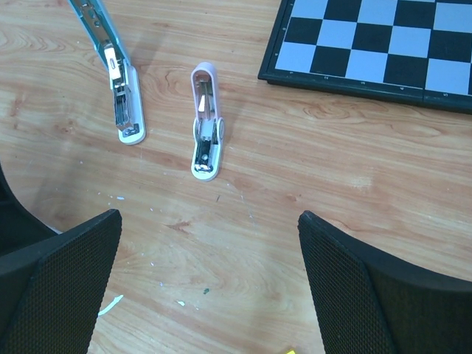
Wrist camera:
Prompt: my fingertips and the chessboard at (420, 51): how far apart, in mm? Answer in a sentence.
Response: Right now, the chessboard at (420, 51) is 295 mm from the gripper tips.

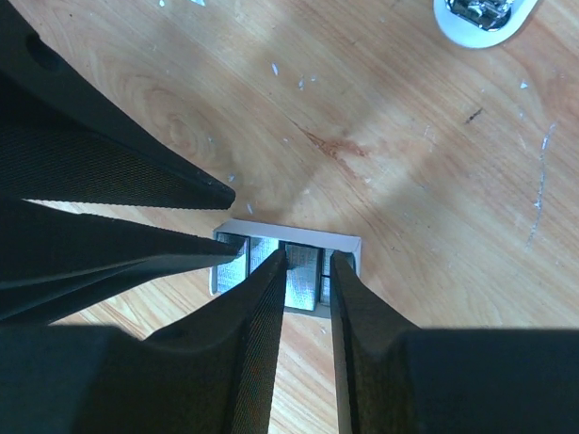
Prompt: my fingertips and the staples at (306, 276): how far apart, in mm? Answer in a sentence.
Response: Right now, the staples at (306, 276) is 7 mm from the gripper tips.

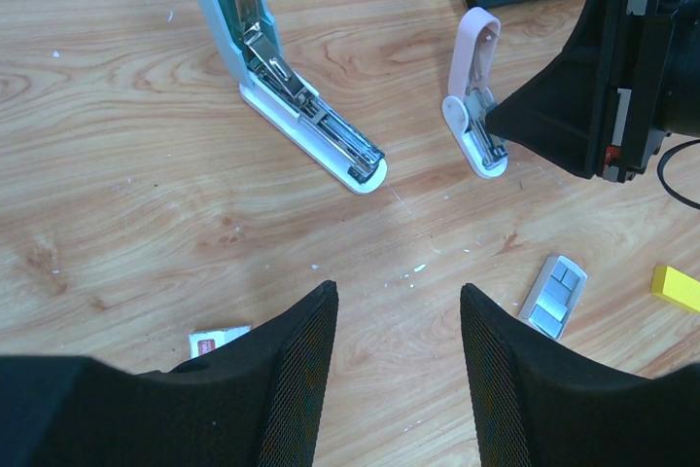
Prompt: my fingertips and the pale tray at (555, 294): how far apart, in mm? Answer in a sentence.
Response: Right now, the pale tray at (555, 294) is 195 mm from the gripper tips.

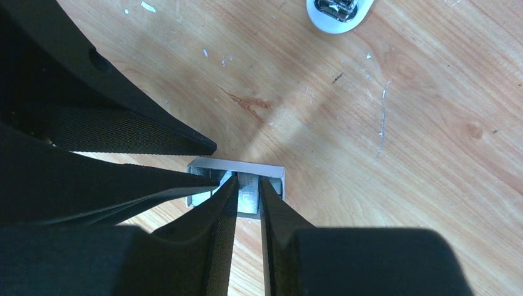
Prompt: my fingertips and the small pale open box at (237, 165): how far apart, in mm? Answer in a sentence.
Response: Right now, the small pale open box at (237, 165) is 12 mm from the gripper tips.

